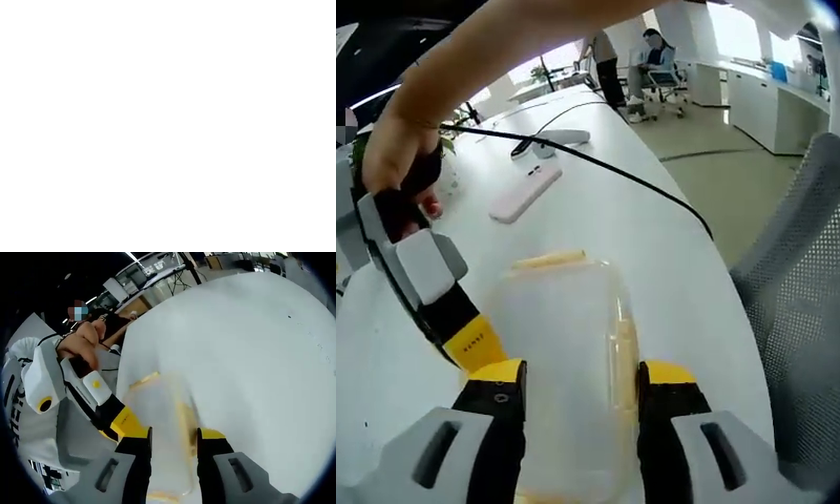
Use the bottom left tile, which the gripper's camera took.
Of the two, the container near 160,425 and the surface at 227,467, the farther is the container near 160,425.
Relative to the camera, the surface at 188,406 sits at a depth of 0.19 m.
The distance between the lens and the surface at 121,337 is 0.82 m.
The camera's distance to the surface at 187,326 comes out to 0.29 m.
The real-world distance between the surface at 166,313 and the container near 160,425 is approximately 0.41 m.
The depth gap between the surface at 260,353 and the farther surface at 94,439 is 0.06 m.
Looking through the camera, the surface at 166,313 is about 0.40 m away.
